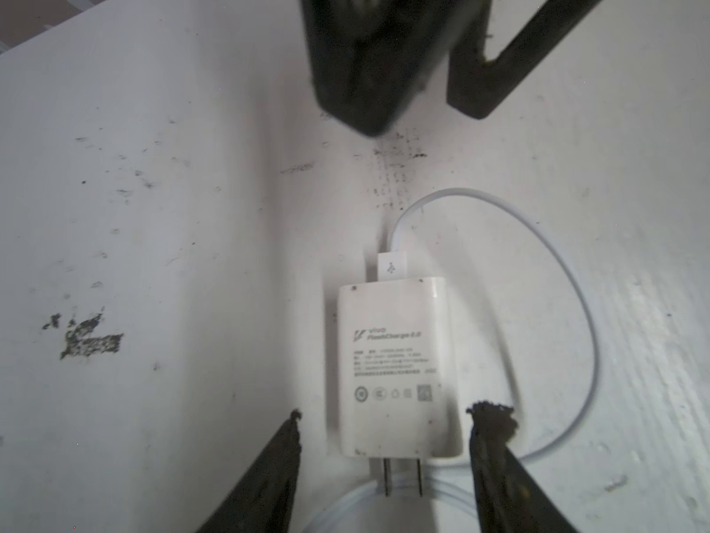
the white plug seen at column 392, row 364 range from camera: 11.1cm
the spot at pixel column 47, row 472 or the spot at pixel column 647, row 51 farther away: The spot at pixel column 47, row 472
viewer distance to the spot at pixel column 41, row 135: 26.5cm
